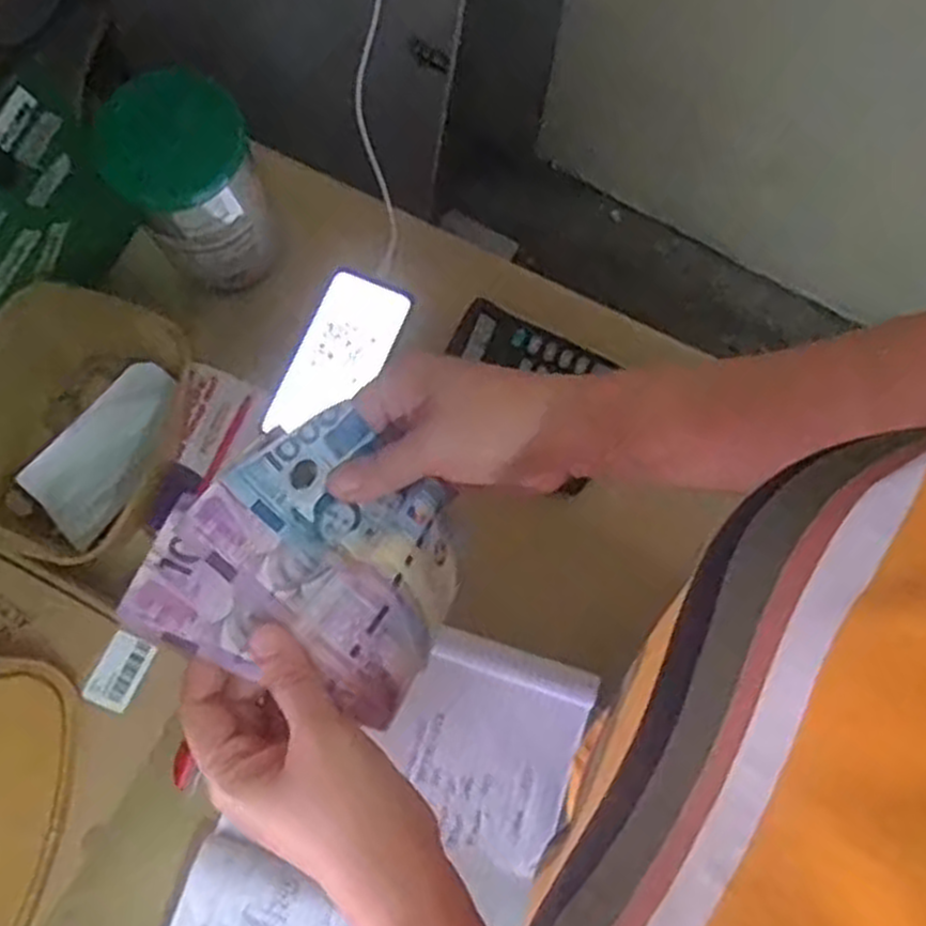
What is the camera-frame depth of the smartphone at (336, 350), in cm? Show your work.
Edges: (363, 275), (287, 432)
Physical size across the view: about 14.3 cm
Size in the image = sqrt((363 - 287)^2 + (432 - 275)^2) = 174 px
Focal length: about 860 px
Distance from the camera = focal length * physical size / size in the image = 860 * 14.3 / 174 = 70.7 cm
